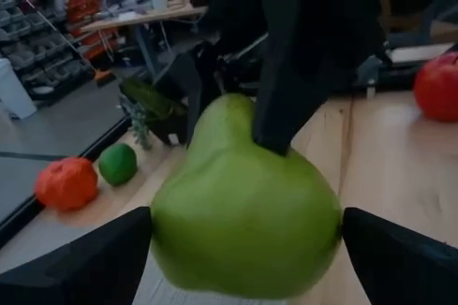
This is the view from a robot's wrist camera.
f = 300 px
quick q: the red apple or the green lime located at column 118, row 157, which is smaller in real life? the green lime
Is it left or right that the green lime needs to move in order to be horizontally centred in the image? right
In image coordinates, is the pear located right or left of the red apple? left
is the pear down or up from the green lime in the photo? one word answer down
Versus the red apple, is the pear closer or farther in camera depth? closer
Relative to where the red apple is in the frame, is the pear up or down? down
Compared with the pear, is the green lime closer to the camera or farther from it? farther
